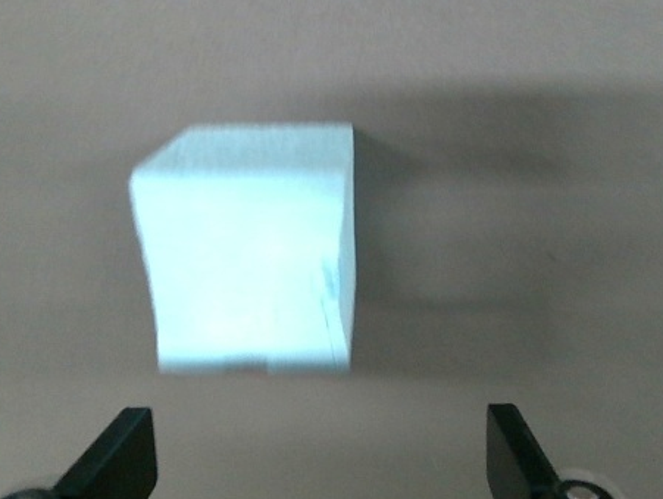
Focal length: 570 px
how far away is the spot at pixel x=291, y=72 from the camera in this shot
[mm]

approx. 192 mm

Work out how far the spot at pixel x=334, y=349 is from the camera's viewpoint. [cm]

approx. 16.6 cm

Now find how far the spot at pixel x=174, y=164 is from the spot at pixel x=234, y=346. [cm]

approx. 5.5 cm

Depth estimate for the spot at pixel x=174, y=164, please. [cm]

approx. 16.5 cm

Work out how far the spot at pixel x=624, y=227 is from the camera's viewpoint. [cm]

approx. 20.4 cm

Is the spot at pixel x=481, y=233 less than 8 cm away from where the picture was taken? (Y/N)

N

